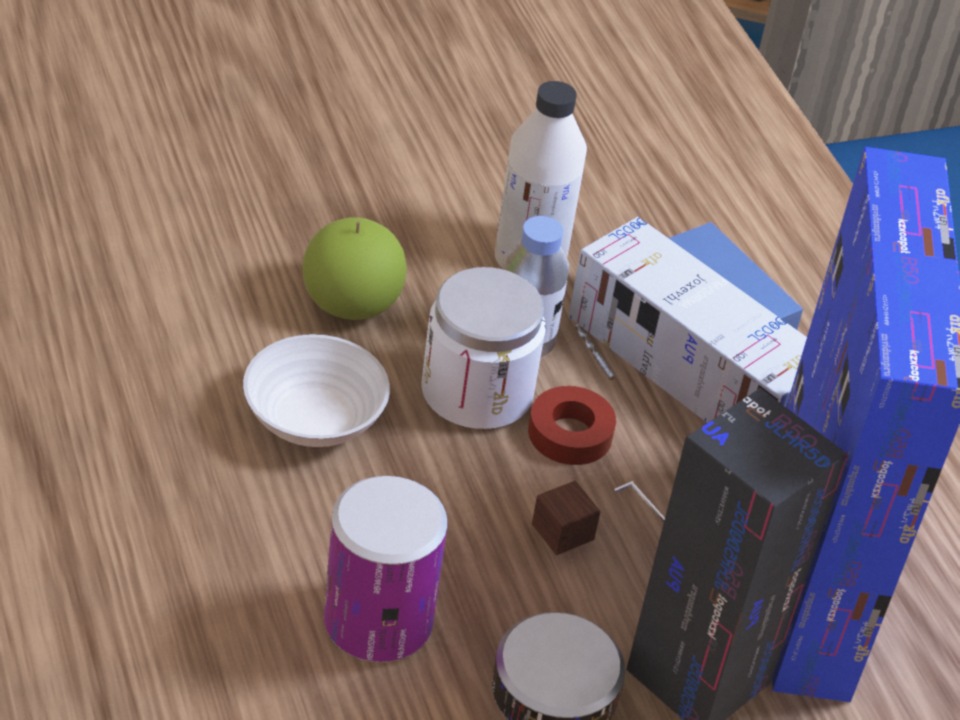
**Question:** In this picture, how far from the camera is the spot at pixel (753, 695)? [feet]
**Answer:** 4.4 feet

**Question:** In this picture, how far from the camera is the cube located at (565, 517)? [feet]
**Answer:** 4.6 feet

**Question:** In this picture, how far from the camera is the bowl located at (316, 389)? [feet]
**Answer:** 4.9 feet

